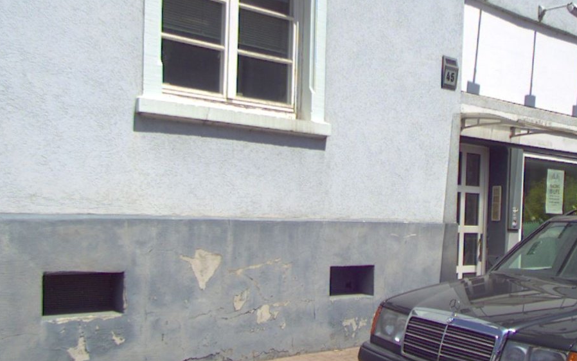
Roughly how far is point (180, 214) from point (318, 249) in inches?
57.0

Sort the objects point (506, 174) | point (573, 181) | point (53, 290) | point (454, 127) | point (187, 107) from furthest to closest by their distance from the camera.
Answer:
point (573, 181), point (506, 174), point (454, 127), point (187, 107), point (53, 290)

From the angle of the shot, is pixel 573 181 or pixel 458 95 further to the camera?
pixel 573 181

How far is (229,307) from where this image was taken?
17.9 ft

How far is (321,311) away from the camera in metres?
6.03

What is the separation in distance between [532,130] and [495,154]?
59cm

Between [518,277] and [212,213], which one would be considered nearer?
[518,277]

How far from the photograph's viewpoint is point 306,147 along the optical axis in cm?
608

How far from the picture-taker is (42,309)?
15.4ft

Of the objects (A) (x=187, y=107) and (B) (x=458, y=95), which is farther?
(B) (x=458, y=95)

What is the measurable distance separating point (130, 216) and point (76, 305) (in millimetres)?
786

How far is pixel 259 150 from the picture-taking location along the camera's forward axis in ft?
19.0

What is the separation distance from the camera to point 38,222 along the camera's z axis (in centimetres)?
459

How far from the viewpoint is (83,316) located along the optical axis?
4.74 metres

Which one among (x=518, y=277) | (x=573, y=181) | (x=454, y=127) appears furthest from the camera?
(x=573, y=181)

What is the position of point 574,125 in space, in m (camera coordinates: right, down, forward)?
(4.02, -0.74, 8.83)

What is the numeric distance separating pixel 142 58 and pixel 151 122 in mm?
484

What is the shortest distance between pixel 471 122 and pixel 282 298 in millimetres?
3329

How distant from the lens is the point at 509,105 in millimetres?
7966

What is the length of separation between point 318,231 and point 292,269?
1.45ft

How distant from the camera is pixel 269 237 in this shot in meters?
5.75

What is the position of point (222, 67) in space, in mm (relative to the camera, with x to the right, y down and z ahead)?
(-584, -967, 5847)

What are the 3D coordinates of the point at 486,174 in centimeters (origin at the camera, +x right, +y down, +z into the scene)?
(261, -8, 828)
